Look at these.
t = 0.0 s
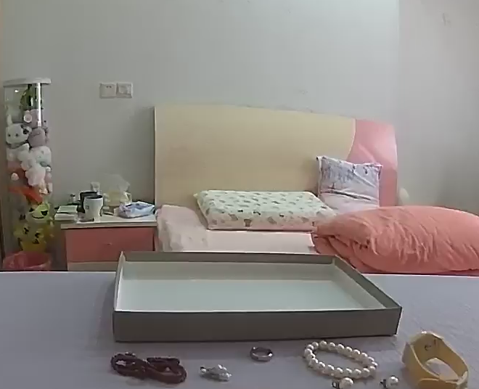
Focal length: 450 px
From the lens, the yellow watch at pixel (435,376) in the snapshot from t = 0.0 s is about 36 cm away.
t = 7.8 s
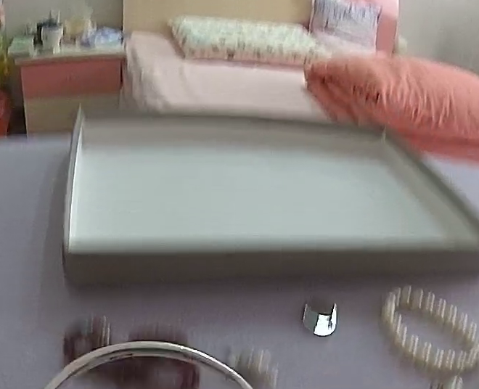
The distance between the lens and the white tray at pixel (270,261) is 27 cm.
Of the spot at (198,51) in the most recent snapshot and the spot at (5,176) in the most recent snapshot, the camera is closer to the spot at (5,176) in the most recent snapshot.
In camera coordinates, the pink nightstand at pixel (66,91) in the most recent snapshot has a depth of 181 cm.
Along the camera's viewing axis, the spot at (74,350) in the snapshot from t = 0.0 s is 40 cm out.
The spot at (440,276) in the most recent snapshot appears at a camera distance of 32 cm.
